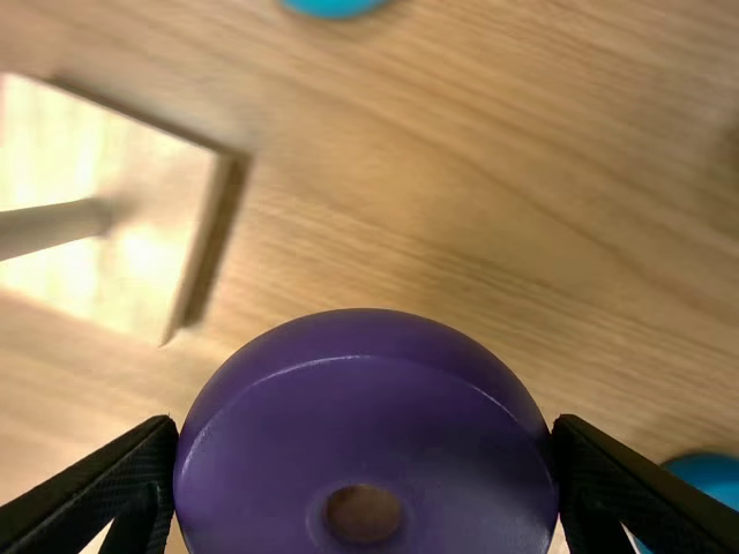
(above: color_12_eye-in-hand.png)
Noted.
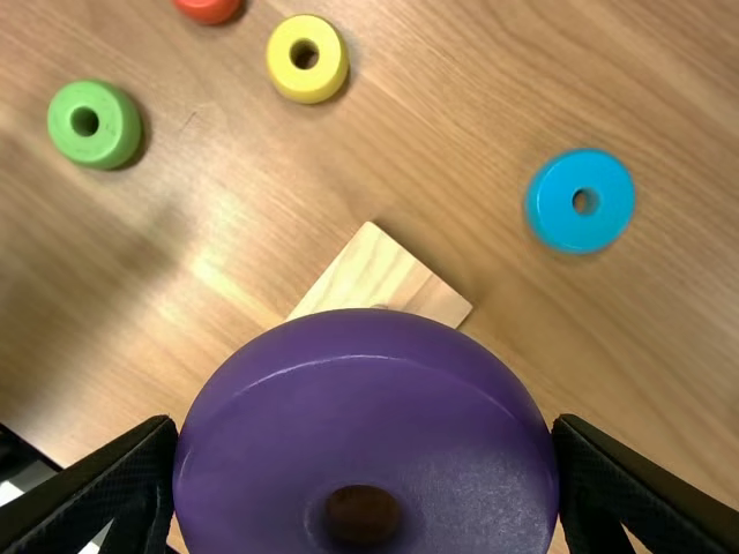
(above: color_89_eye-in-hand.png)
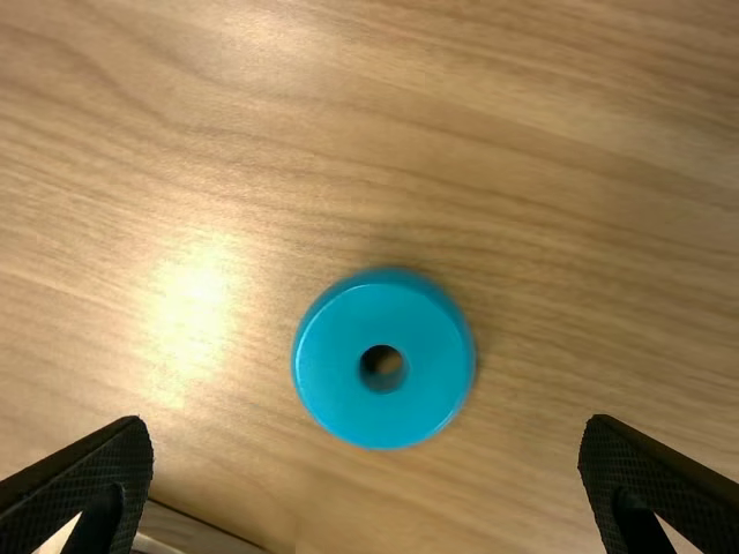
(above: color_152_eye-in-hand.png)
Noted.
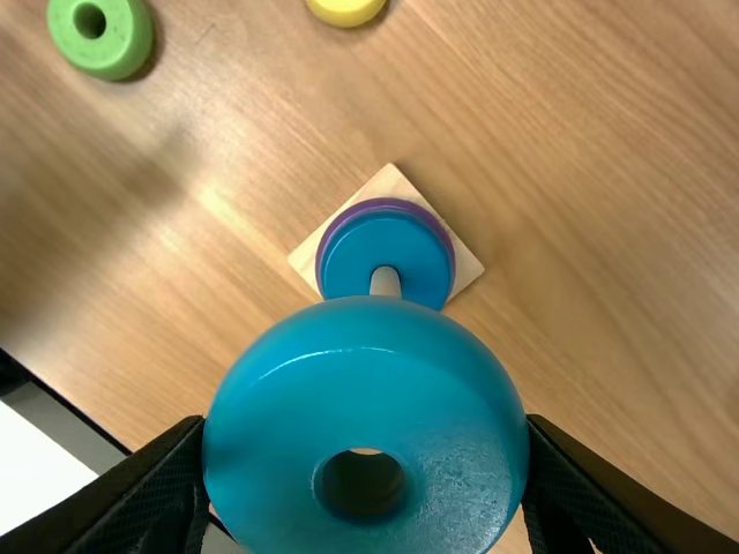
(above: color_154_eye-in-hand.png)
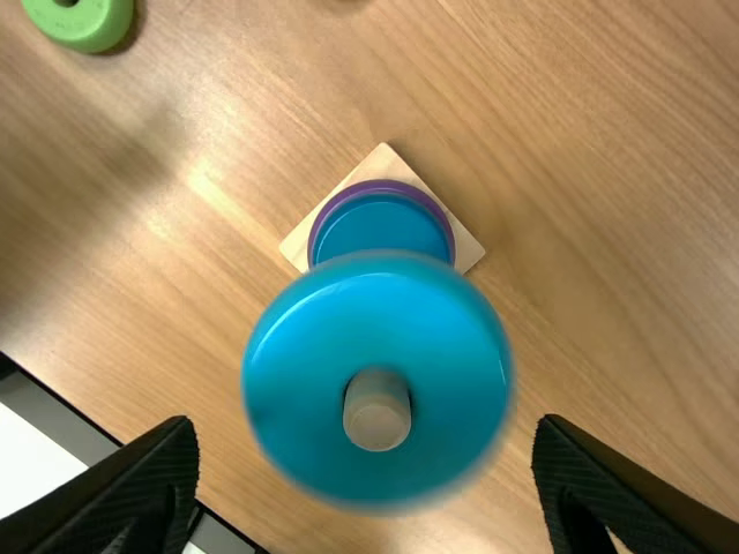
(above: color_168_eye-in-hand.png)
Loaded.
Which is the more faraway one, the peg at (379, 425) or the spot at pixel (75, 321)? the spot at pixel (75, 321)
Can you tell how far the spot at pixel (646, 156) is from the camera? about 25.0 cm
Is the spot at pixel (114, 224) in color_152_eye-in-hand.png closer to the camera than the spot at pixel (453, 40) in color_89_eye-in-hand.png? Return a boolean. true
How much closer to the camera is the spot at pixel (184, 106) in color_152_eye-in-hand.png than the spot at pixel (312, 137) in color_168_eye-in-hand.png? 9.5 cm
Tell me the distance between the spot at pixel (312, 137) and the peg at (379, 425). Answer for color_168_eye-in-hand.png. about 20.1 cm
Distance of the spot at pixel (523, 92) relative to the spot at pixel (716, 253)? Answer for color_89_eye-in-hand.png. about 16.0 cm
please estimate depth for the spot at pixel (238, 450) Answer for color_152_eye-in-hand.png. about 17.6 cm
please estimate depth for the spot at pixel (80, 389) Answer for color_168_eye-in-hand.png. about 30.0 cm
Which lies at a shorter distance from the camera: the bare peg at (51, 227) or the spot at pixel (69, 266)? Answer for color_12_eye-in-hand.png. the bare peg at (51, 227)
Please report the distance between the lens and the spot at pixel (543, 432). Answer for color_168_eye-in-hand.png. about 8.9 cm
